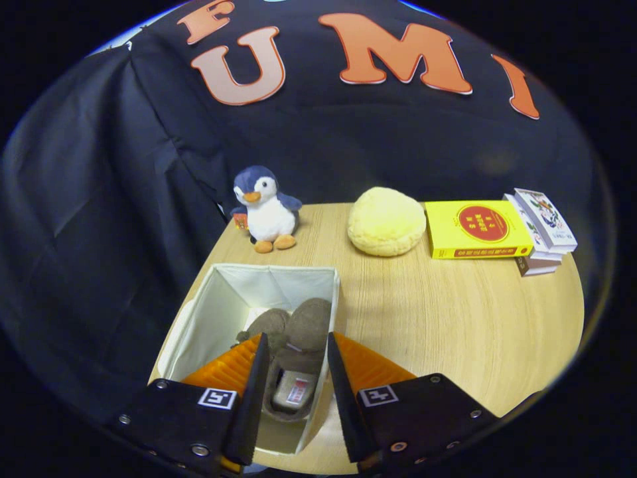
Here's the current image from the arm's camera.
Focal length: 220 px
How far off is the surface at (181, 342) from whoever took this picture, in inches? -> About 8.7 in
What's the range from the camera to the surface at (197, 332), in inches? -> About 10.0 in
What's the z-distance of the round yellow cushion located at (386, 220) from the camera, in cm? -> About 41.1 cm
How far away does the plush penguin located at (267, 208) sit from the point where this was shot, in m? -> About 0.489 m
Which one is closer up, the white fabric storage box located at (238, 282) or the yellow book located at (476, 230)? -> The white fabric storage box
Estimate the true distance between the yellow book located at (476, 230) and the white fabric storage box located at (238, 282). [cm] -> About 51.0 cm
